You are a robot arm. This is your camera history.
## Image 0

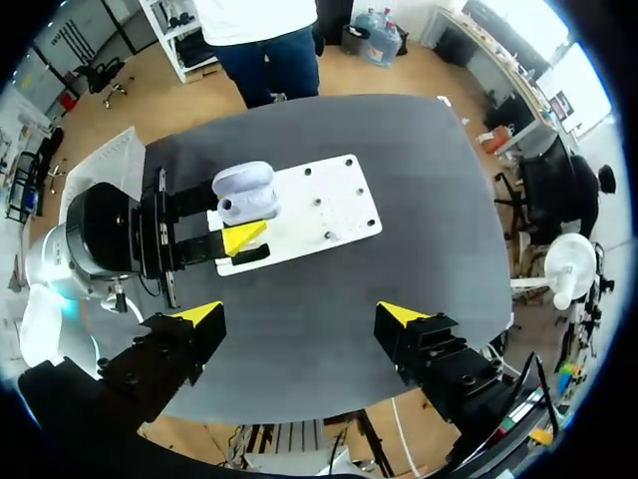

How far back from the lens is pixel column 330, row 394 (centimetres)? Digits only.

31.0

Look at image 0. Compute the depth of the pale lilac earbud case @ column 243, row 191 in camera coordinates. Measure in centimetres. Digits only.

15.4

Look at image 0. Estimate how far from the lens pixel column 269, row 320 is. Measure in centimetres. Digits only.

33.4

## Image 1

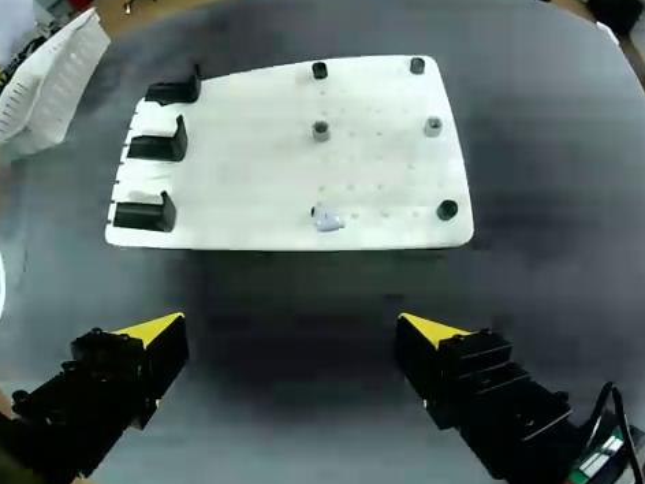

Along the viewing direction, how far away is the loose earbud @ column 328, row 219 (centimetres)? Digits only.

15.6

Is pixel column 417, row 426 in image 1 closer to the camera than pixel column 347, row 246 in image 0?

Yep.

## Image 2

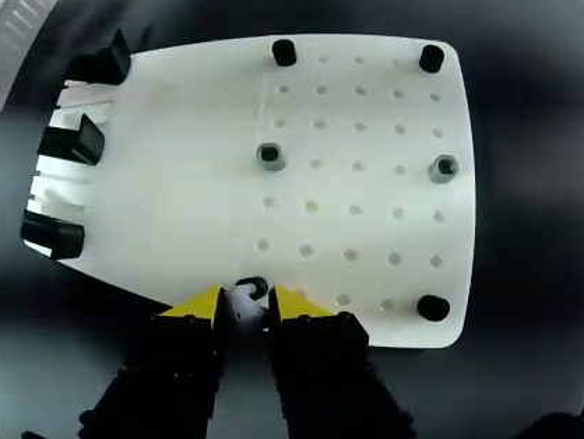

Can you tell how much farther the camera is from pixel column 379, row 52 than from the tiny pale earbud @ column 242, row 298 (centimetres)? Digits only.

2.7

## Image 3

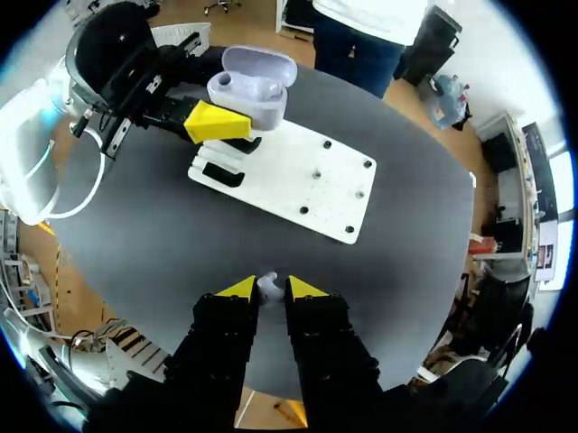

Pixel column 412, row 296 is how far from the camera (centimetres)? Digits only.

28.9

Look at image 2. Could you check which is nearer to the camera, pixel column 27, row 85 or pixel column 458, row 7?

pixel column 458, row 7

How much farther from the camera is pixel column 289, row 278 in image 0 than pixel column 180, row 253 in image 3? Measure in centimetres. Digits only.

7.0

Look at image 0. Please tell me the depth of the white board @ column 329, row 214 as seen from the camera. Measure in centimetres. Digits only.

36.2

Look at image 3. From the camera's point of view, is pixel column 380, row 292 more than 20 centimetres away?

Yep.

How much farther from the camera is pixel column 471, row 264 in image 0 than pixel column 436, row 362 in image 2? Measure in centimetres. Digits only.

23.9

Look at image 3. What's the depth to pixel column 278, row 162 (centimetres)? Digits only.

30.0

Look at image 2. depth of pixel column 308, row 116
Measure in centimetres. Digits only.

13.9

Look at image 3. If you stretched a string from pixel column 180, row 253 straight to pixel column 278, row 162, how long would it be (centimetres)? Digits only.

21.8

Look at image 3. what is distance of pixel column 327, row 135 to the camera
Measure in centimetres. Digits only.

32.1

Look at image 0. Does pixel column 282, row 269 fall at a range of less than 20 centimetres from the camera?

Nope.

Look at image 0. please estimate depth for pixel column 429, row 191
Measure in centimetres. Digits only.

38.5

